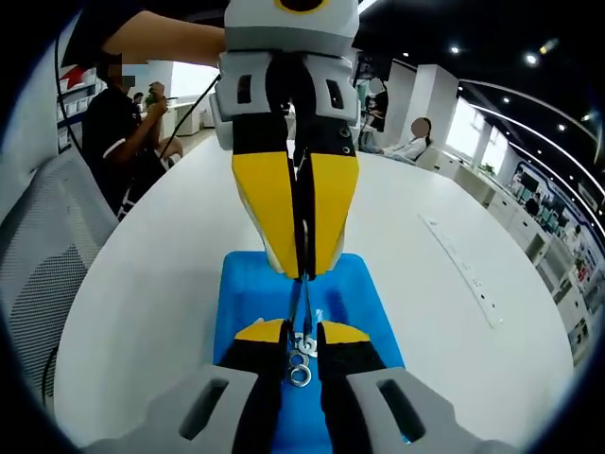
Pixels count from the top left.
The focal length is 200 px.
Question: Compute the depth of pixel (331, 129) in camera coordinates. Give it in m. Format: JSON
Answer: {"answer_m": 0.080}

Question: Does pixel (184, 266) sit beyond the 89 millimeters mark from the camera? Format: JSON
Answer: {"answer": true}

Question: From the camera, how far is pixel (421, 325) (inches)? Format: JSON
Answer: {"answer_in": 7.2}

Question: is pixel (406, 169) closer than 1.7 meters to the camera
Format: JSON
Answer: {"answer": true}

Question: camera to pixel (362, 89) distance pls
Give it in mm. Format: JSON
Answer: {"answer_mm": 1466}

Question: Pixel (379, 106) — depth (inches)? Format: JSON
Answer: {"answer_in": 64.4}

